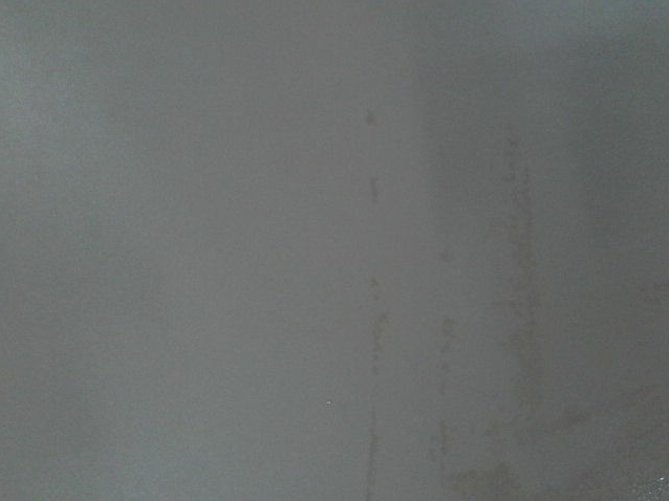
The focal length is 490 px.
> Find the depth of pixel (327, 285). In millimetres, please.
Looks like 319 mm.
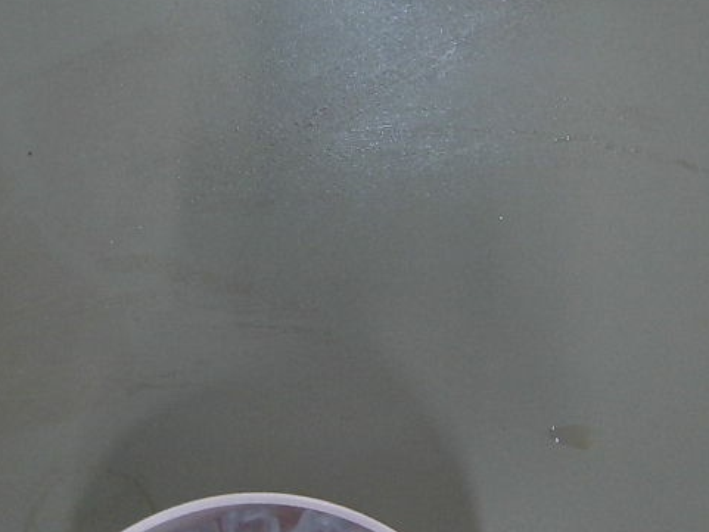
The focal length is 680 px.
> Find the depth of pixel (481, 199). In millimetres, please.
Looks like 367 mm.
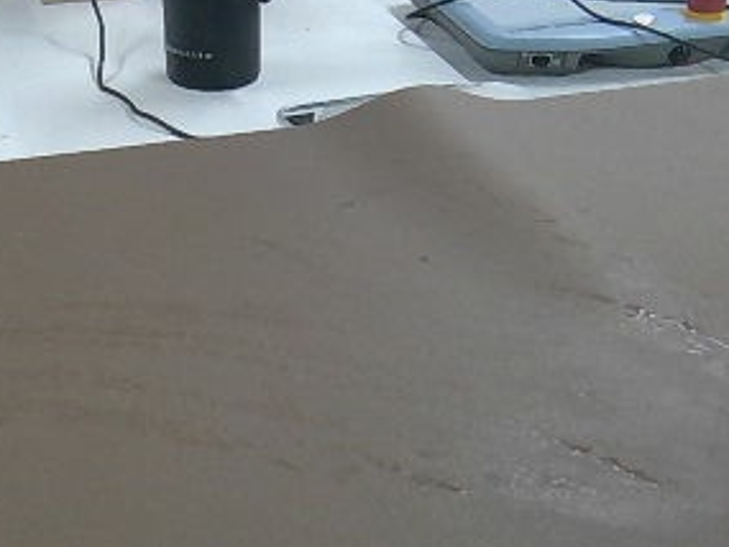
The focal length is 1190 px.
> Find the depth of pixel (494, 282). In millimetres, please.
Looks like 419 mm.
